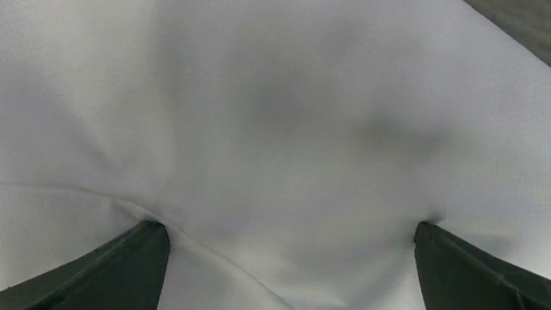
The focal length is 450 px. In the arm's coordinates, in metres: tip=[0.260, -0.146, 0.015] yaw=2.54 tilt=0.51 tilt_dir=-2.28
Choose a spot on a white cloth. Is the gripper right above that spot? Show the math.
White cloth: at (247, 78)
Going straight down, the gripper lands at: (290, 236)
Error right in the picture ~ -0.013 m
Error up in the picture ~ 0.052 m
Picture right, in the arm's axes = (cos(yaw), sin(yaw)) = (cos(2.54), sin(2.54)) = (-0.824, 0.566)
Picture up, in the arm's axes = (-sin(yaw), cos(yaw)) = (-0.566, -0.824)
Move = error right * picture right + error up * picture up = -0.013 * (-0.824, 0.566) + 0.052 * (-0.566, -0.824) = (-0.019, -0.050) m
New position = tip + move = (0.260, -0.146) + (-0.019, -0.050) = (0.241, -0.196) m
Distance to move = sqrt((-0.019)**2 + (-0.050)**2) = 0.053 m
Lined up (within 0.02 m)? 0.053 >= 0.02, so no
